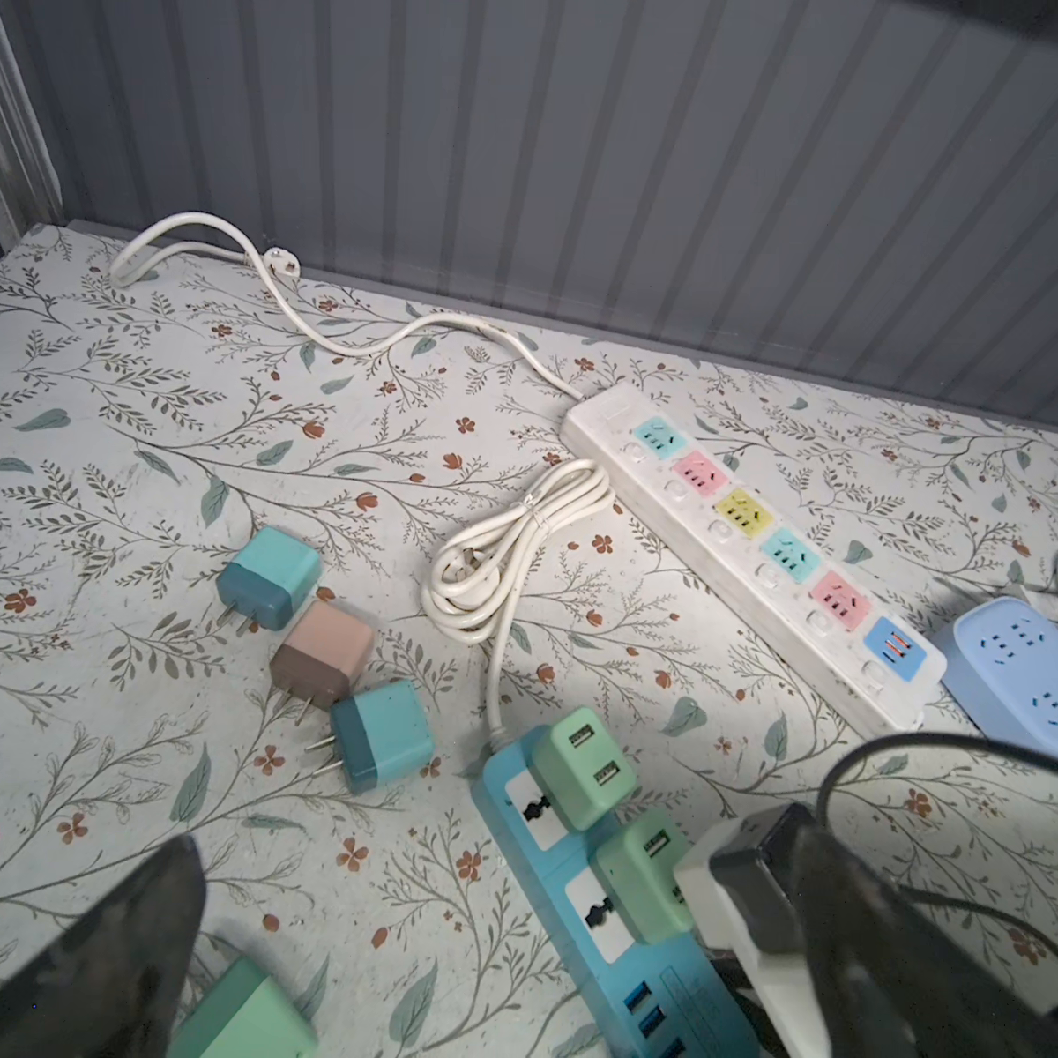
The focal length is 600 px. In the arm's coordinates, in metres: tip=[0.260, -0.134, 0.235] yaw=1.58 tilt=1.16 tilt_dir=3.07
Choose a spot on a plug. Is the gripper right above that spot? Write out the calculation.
Plug: at (587, 777)
Spot straight below the gripper: (397, 989)
Offset right in the image ≈ 0.071 m
Offset up in the image ≈ 0.065 m
Image right, in the arm's axes = (cos(yaw), sin(yaw)) = (cos(1.58), sin(1.58)) = (-0.009, 1.000)
Image up, in the arm's axes = (-sin(yaw), cos(yaw)) = (-1.000, -0.009)
Move = offset right × image right + offset up × image up = 0.071 × (-0.009, 1.000) + 0.065 × (-1.000, -0.009) = (-0.066, 0.070) m
Goal = tip + move = (0.260, -0.134) + (-0.066, 0.070) = (0.194, -0.064) m
Length of the move = √((-0.066)² + 0.070²) = 0.096 m
Lined up (within 0.02 m)? 0.096 ≥ 0.02, so no
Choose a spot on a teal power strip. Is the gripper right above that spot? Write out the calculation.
Teal power strip: at (664, 1008)
Spot straight below the gripper: (397, 989)
Offset right in the image ≈ 0.112 m
Offset up in the image ≈ -0.008 m
Image right, in the arm's axes = (cos(yaw), sin(yaw)) = (cos(1.58), sin(1.58)) = (-0.009, 1.000)
Image up, in the arm's axes = (-sin(yaw), cos(yaw)) = (-1.000, -0.009)
Move = offset right × image right + offset up × image up = 0.112 × (-0.009, 1.000) + (-0.008) × (-1.000, -0.009) = (0.007, 0.112) m
Goal = tip + move = (0.260, -0.134) + (0.007, 0.112) = (0.267, -0.022) m
Length of the move = √(0.007² + 0.112²) = 0.112 m
Lined up (within 0.02 m)? 0.112 ≥ 0.02, so no
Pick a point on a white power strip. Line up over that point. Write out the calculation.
White power strip: at (845, 641)
Spot straight below the gripper: (397, 989)
Offset right in the image ≈ 0.271 m
Offset up in the image ≈ 0.171 m
Image right, in the arm's axes = (cos(yaw), sin(yaw)) = (cos(1.58), sin(1.58)) = (-0.009, 1.000)
Image up, in the arm's axes = (-sin(yaw), cos(yaw)) = (-1.000, -0.009)
Move = offset right × image right + offset up × image up = 0.271 × (-0.009, 1.000) + 0.171 × (-1.000, -0.009) = (-0.173, 0.269) m
Goal = tip + move = (0.260, -0.134) + (-0.173, 0.269) = (0.087, 0.135) m
Length of the move = √((-0.173)² + 0.269²) = 0.320 m
Lined up already (within 0.02 m)? 0.320 ≥ 0.02, so no
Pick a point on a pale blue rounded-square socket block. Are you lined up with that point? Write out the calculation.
Pale blue rounded-square socket block: at (270, 575)
Spot straight below the gripper: (397, 989)
Offset right in the image ≈ -0.092 m
Offset up in the image ≈ 0.177 m
Image right, in the arm's axes = (cos(yaw), sin(yaw)) = (cos(1.58), sin(1.58)) = (-0.009, 1.000)
Image up, in the arm's axes = (-sin(yaw), cos(yaw)) = (-1.000, -0.009)
Move = offset right × image right + offset up × image up = -0.092 × (-0.009, 1.000) + 0.177 × (-1.000, -0.009) = (-0.176, -0.094) m
Goal = tip + move = (0.260, -0.134) + (-0.176, -0.094) = (0.084, -0.228) m
Length of the move = √((-0.176)² + (-0.094)²) = 0.200 m
Lined up (within 0.02 m)? 0.200 ≥ 0.02, so no
